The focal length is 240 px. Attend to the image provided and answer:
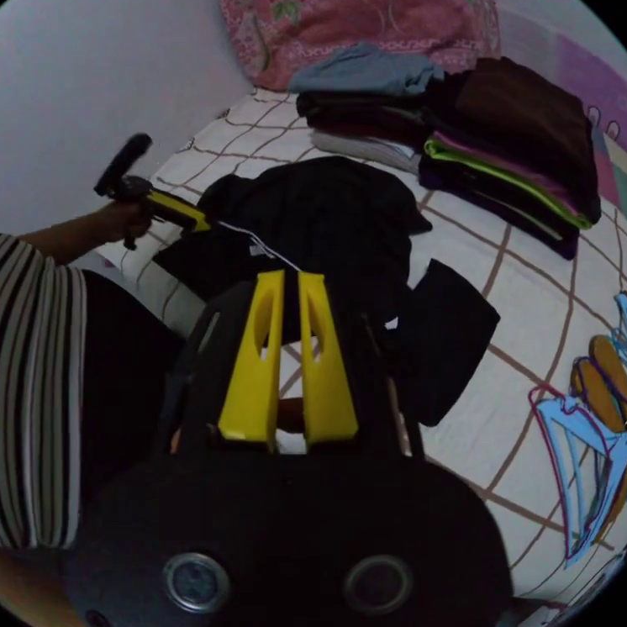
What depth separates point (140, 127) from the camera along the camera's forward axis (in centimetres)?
65.3

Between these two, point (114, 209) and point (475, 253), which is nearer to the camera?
point (114, 209)

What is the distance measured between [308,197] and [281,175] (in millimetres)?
116

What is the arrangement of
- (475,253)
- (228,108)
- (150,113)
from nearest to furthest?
1. (475,253)
2. (150,113)
3. (228,108)

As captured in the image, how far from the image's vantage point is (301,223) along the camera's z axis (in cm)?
47.9

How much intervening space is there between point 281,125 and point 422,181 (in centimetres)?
66.9

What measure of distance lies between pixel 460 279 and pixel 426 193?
0.258 m

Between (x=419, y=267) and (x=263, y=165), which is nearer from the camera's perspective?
(x=419, y=267)

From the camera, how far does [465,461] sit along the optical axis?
0.295 metres

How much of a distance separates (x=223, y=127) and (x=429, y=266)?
3.731 feet

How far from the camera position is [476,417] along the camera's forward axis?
317mm

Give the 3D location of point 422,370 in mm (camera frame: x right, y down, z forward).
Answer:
(174, 90, 350)

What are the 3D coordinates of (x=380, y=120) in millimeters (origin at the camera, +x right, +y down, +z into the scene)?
(167, -441, 427)

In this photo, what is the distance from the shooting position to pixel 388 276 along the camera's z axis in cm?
40.8

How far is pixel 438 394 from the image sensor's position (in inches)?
13.19

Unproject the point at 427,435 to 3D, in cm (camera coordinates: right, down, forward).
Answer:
(18.5, 19.3, 32.7)

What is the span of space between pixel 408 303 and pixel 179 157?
1.158 metres

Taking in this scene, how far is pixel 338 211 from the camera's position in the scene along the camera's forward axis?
0.455m

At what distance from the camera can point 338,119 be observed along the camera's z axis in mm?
487

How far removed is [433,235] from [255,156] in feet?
2.168

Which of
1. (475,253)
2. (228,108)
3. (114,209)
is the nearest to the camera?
(114,209)

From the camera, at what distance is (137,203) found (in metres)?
0.314
